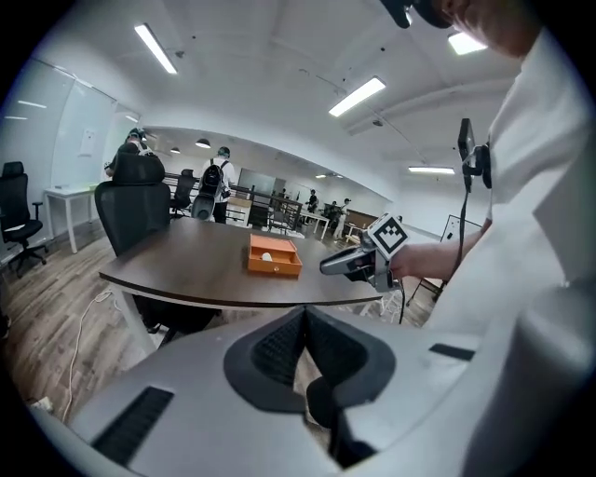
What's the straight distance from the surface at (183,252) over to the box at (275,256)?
approximately 0.4 m

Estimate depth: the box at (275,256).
approximately 0.7 m

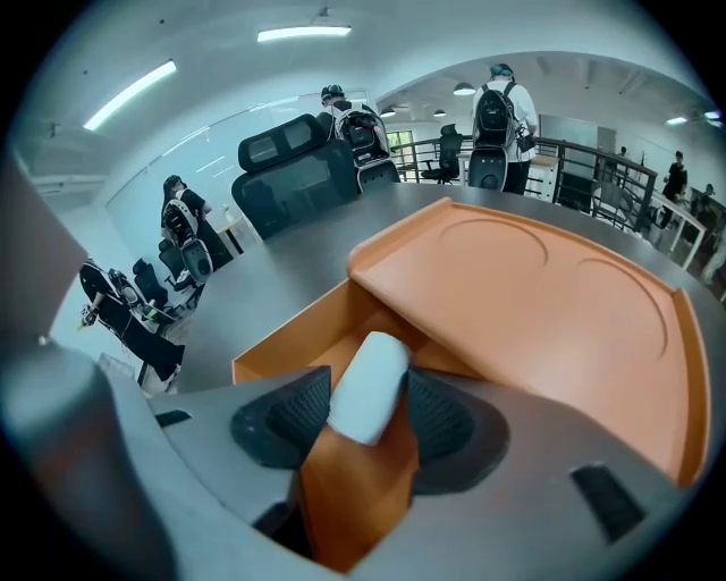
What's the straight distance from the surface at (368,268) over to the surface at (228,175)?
approximately 3.5 m

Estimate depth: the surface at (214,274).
approximately 0.4 m

